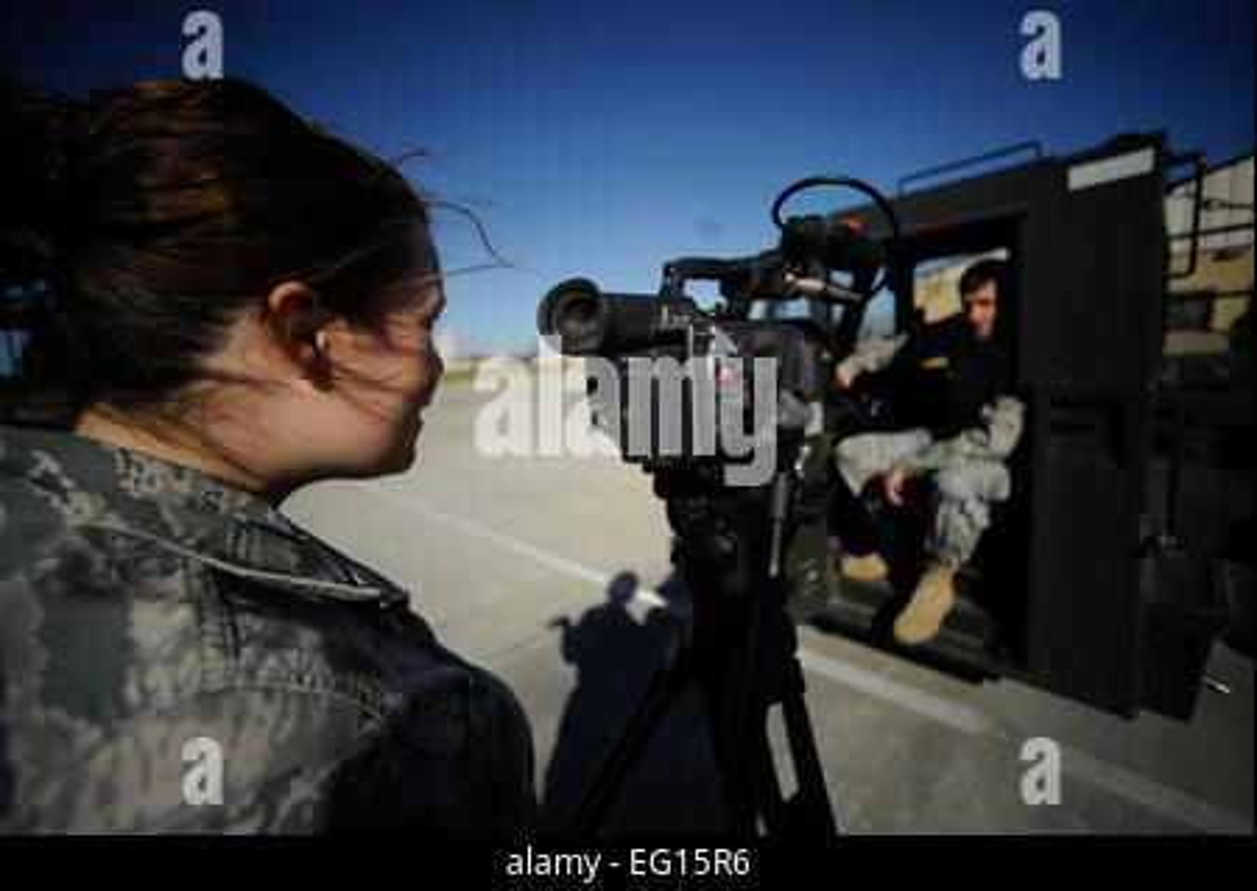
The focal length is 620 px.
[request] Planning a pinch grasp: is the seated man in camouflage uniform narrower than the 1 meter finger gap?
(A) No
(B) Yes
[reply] (B)
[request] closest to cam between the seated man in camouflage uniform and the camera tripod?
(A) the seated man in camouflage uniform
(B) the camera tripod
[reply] (B)
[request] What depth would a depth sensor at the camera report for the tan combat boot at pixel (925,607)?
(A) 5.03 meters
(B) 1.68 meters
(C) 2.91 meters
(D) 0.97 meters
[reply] (B)
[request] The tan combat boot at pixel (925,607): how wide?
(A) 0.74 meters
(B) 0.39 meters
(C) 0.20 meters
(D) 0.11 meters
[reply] (D)
